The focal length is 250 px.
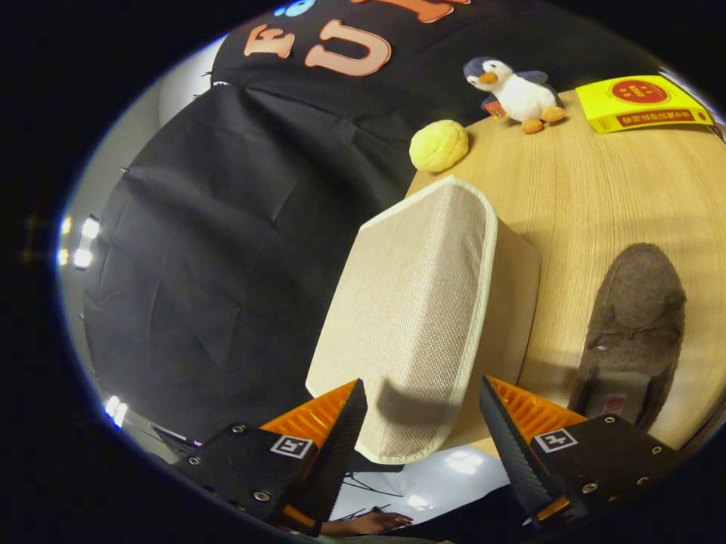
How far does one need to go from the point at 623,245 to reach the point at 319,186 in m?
0.999

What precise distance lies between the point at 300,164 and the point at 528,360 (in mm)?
1041

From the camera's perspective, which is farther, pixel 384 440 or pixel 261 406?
pixel 261 406

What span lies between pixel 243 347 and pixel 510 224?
944mm

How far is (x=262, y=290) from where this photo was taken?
87.5 cm

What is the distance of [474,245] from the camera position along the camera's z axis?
0.166 m

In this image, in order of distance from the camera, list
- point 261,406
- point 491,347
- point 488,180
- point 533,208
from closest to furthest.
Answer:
point 491,347
point 533,208
point 488,180
point 261,406

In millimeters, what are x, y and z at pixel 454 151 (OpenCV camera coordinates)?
(195, -329, 489)

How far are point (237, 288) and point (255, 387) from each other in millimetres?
442

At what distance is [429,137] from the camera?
1.616ft

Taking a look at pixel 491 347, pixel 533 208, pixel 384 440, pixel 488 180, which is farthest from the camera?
pixel 488 180

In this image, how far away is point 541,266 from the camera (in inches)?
9.82

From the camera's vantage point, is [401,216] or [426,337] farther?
[401,216]

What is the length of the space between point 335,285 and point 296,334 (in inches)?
10.48

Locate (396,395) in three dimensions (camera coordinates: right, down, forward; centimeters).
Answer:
(1.7, 8.9, 13.8)

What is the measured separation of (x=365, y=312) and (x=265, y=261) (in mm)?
763

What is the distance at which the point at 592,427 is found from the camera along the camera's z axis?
0.042 meters

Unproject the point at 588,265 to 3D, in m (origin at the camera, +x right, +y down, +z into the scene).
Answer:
(0.249, -0.012, 0.193)

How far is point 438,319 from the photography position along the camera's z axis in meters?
0.149

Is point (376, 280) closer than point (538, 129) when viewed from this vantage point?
Yes

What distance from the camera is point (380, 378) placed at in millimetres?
158

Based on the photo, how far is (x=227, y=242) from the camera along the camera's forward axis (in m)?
0.833

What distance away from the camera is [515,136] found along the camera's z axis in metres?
0.373
